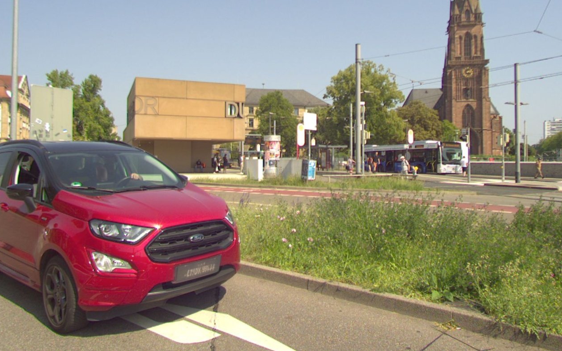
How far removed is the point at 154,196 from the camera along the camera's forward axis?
13.4 feet

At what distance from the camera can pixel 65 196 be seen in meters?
3.82

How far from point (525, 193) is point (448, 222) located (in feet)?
53.3

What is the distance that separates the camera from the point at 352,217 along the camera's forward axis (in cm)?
775

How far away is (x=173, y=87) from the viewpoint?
35.8m

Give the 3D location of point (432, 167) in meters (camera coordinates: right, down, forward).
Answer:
(13.00, -0.70, 38.52)

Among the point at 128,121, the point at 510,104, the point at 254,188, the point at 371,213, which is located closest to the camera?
the point at 371,213

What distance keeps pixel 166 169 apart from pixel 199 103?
107ft

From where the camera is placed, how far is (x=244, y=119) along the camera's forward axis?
38126 mm

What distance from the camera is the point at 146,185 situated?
4428 millimetres

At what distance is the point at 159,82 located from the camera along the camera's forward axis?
1391 inches

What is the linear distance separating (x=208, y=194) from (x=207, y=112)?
109 ft

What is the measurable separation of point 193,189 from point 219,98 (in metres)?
33.5

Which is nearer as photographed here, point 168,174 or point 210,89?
point 168,174

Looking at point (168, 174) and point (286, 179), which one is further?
point (286, 179)

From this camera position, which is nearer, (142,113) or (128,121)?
(142,113)

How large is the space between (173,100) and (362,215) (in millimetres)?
31194

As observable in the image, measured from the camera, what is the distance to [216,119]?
37.2 m

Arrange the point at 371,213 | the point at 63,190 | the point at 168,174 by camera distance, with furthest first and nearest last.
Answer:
the point at 371,213 → the point at 168,174 → the point at 63,190

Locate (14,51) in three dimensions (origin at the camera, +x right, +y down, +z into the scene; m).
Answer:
(-8.29, -3.73, 13.53)

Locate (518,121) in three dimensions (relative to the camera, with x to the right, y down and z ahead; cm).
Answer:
(1439, -320, 2708)

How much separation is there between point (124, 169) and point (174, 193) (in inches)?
74.5

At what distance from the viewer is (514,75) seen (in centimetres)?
2705
